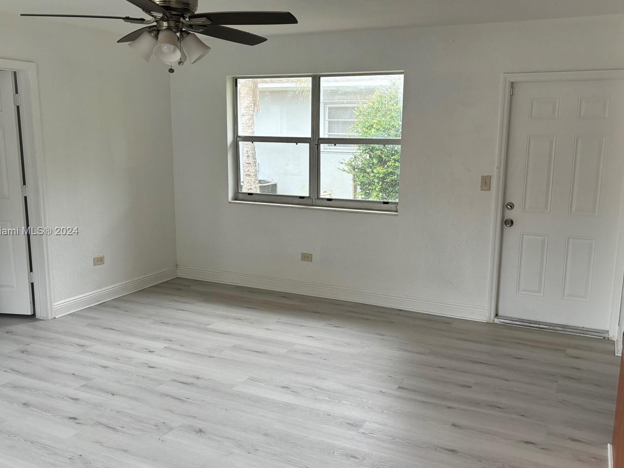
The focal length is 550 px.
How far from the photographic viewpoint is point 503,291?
4.52m

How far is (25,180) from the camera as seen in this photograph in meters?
4.33

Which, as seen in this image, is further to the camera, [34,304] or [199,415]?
[34,304]

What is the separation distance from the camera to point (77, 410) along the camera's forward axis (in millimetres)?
3076

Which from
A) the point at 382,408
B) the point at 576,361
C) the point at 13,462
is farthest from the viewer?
the point at 576,361

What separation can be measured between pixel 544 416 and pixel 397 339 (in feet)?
4.34

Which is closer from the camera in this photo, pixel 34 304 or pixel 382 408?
pixel 382 408

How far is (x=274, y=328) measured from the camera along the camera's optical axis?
14.4 feet

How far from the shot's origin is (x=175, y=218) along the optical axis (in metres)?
5.77

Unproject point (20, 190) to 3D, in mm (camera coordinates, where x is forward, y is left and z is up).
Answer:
(4328, 2308, 341)

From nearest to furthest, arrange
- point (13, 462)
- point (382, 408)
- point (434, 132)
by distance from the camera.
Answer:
point (13, 462) → point (382, 408) → point (434, 132)

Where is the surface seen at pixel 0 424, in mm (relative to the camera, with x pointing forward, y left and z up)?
(2923, 1661, -1014)

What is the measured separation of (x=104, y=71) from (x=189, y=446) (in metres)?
3.43

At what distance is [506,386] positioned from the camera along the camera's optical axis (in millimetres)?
3370

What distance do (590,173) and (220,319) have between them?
313 cm

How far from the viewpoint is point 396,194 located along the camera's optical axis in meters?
4.86

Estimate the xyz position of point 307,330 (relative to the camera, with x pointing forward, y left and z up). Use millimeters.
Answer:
(4339, 37, -768)

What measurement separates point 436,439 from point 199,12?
127 inches

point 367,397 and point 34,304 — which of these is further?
point 34,304

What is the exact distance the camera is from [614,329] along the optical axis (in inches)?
162

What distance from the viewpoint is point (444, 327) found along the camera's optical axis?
14.5 feet

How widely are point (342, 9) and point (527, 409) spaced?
2804mm

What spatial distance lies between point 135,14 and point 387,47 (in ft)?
6.55
